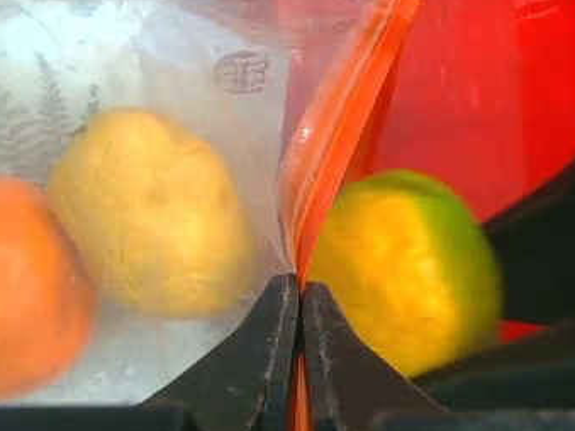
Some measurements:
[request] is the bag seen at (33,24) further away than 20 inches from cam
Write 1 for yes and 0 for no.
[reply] 0
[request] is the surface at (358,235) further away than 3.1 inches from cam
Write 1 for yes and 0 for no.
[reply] 1
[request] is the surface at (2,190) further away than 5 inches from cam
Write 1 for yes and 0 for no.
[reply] 1
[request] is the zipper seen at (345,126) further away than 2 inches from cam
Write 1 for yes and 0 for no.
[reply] 1
